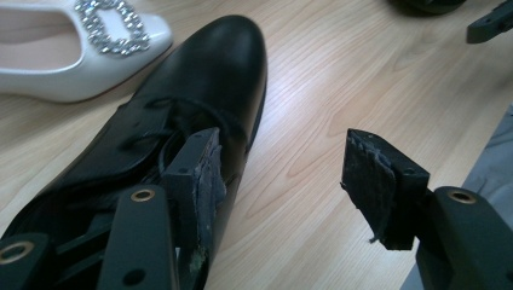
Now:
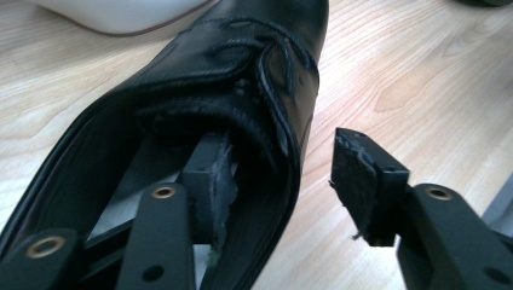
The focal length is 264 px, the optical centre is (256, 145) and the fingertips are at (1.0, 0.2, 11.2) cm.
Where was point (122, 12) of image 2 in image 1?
[74, 85]
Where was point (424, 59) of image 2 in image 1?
[374, 77]
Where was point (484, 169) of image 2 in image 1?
[440, 176]
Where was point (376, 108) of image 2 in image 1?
[329, 132]
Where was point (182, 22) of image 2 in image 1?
[133, 81]
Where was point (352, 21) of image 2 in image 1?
[301, 50]
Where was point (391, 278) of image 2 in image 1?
out of view
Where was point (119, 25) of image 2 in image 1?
[73, 95]
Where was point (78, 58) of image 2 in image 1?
[40, 129]
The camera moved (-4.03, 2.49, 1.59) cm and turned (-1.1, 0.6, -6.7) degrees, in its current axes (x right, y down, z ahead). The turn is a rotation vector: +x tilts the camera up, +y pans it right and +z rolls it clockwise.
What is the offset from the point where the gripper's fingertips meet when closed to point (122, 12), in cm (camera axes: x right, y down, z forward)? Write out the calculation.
In image 1: (74, 85)
Lens distortion: small
Without the rotation = (74, 85) rotated by (1.1, -0.6, 6.7) degrees = (78, 58)
Shift in y = 58 - 12 = 46 px
Pixels from centre = 58 - 145 = -87 px
Depth = (focal length * move down - pixels from centre * move ahead) / shift = (264 * 2.49 - (-87) * 1.59) / 46 = (657.36 - (-138.33)) / 46 = 795.69 / 46 = 17.3 cm
Right of the camera = (x - centre x) * depth / focal length = (122 - 256) * 17.3 / 264 = -8.8 cm
Down from the camera = (y - centre y) * depth / focal length = (12 - 145) * 17.3 / 264 = -8.7 cm
Offset = (right, down, depth) - fingertips = (-8.8, -8.7, 17.3) - (1.0, 0.2, 11.2) = (-9.8, -8.9, 6.1) cm
Is that point where the fingertips would close? no
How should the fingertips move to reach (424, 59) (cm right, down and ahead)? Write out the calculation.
In image 1: (374, 77)
Lens distortion: small
Without the rotation = (374, 77) rotated by (1.1, -0.6, 6.7) degrees = (379, 86)
Shift in x = 379 - 424 = -45 px
Pixels from centre = 379 - 256 = 123 px
Depth = (focal length * move right - pixels from centre * move ahead) / shift = (264 * (-4.03) - 123 * 1.59) / (-45) = (-1063.92 - 195.57) / (-45) = -1259.49 / (-45) = 28.0 cm
Right of the camera ~ 18.0 cm
Down from the camera ~ -9.2 cm
Offset = (right, down, depth) - fingertips = (18.0, -9.2, 28.0) - (1.0, 0.2, 11.2) = (17.0, -9.4, 16.8) cm
Is that point where the fingertips would close? no
